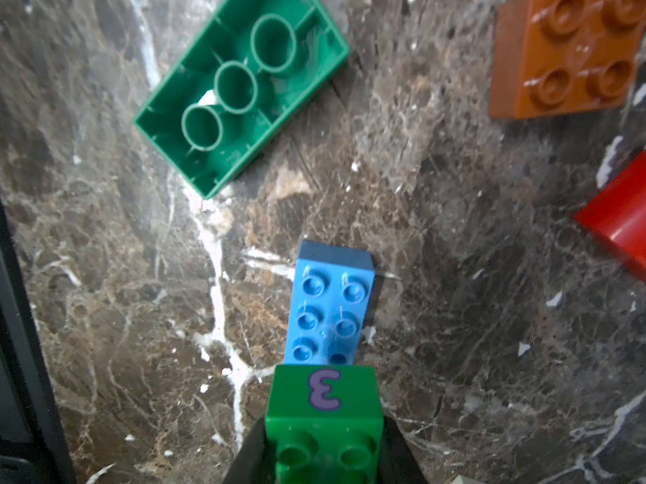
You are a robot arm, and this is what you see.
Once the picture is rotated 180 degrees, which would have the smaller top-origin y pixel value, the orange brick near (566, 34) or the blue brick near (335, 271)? The blue brick
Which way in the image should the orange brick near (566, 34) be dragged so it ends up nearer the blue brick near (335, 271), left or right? Left
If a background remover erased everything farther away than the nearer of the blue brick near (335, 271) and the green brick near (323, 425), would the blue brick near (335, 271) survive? No
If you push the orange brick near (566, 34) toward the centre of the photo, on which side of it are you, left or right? Right
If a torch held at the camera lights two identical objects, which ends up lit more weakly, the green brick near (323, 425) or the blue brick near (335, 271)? The blue brick
